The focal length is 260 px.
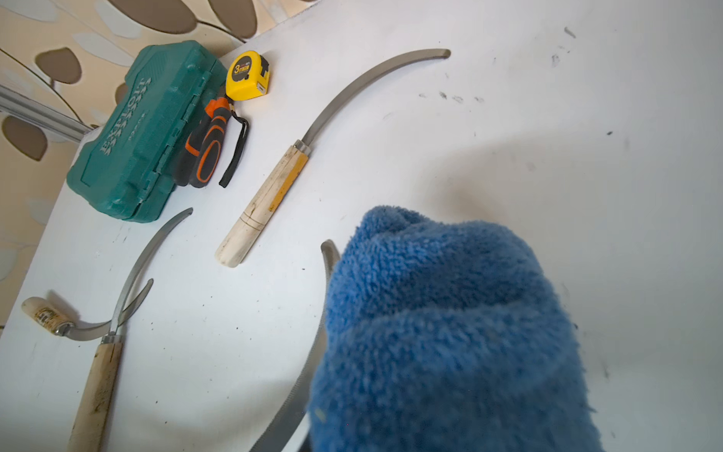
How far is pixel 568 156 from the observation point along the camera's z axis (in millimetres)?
171

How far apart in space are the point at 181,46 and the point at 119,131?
14.3 centimetres

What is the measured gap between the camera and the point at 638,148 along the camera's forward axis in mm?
156

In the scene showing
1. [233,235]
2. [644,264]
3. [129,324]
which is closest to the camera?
[644,264]

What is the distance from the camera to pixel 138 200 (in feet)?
1.10

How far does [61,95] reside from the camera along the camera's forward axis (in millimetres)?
540

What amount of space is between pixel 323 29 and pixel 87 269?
0.49m

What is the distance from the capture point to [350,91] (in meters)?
0.28

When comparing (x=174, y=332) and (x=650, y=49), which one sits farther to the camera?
(x=174, y=332)

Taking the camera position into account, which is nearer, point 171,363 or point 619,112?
point 619,112

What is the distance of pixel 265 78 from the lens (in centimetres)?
33.9

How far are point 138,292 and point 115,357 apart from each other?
70mm

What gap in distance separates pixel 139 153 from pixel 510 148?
41.9 centimetres

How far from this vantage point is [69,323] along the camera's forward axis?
369 millimetres

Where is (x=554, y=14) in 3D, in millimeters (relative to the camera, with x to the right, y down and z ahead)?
(160, -163, 206)

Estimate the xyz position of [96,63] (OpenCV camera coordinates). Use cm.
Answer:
(-47.8, -27.3, 47.3)

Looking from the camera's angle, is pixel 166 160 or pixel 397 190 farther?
pixel 166 160

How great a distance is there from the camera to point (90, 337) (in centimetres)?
34.4

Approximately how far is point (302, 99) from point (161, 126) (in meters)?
0.19

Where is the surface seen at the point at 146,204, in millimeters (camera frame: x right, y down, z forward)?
(-283, -27, 346)

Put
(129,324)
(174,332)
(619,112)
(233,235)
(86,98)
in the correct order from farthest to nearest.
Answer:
(86,98) > (129,324) > (174,332) > (233,235) > (619,112)

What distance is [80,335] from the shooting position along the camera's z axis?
352 millimetres

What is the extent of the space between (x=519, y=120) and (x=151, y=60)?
0.52 meters
